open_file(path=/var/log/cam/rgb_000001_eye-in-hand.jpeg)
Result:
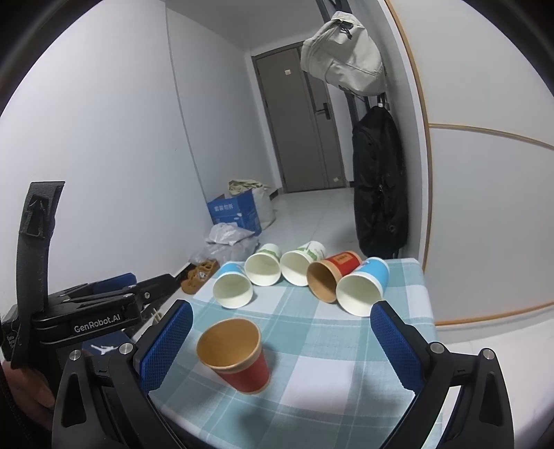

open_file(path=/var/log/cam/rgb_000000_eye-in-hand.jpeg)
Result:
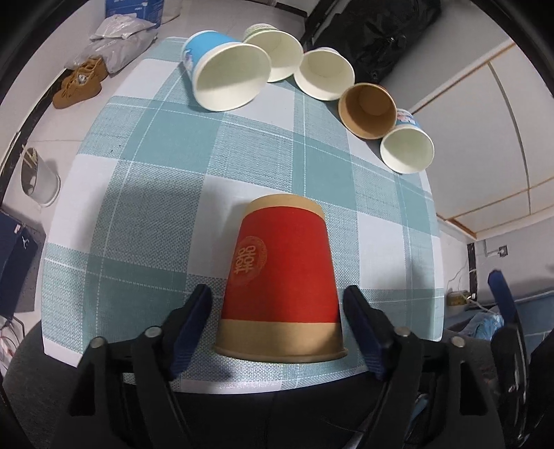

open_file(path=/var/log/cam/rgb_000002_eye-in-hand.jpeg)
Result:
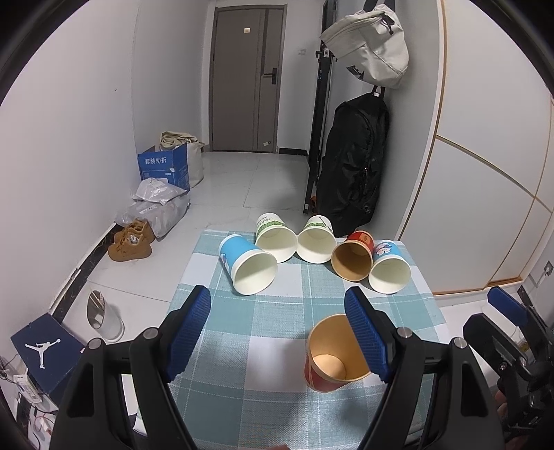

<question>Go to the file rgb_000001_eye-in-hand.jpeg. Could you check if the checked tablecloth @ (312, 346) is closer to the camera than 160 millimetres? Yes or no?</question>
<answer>no</answer>
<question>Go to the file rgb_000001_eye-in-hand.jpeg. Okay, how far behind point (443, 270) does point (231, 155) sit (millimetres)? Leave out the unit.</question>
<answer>1445</answer>
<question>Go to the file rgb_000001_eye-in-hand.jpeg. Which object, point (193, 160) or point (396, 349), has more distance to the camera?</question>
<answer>point (193, 160)</answer>
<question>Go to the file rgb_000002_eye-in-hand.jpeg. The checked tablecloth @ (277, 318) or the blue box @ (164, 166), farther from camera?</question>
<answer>blue box</answer>
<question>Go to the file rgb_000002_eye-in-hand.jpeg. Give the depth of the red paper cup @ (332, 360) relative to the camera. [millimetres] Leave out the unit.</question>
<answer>223</answer>
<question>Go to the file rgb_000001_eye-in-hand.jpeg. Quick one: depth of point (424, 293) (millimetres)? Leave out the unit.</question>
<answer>286</answer>
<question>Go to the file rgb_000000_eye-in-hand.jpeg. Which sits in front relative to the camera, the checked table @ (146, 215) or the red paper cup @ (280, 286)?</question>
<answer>red paper cup</answer>
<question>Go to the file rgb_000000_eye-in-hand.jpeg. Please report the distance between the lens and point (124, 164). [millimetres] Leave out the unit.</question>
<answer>125</answer>
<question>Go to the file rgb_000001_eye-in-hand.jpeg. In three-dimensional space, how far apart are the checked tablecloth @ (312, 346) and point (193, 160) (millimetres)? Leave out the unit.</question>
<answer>1539</answer>
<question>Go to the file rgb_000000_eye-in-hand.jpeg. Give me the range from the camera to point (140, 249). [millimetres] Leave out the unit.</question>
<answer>119</answer>
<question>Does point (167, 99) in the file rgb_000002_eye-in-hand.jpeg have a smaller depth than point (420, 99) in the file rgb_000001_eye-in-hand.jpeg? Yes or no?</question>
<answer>no</answer>
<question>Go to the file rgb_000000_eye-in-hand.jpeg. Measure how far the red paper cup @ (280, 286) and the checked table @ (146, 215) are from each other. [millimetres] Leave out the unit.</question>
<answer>105</answer>
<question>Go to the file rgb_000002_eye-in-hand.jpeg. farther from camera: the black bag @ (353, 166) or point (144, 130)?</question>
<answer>point (144, 130)</answer>
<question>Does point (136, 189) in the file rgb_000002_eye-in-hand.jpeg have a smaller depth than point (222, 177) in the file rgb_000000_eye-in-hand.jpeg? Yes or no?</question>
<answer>no</answer>
